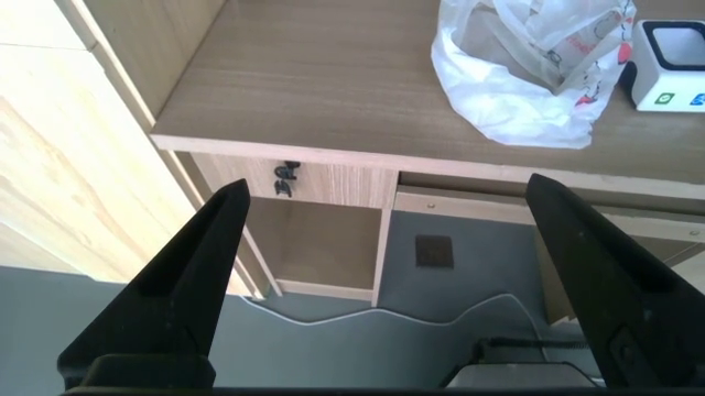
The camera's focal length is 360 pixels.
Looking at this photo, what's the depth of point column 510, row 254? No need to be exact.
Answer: Around 1143 millimetres
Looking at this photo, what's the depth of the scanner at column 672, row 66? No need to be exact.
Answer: Around 448 millimetres
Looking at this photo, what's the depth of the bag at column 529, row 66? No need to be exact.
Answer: Around 525 millimetres
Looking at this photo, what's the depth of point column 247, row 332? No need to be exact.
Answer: Around 1022 millimetres
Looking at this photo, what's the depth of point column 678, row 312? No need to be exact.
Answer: Around 75 millimetres
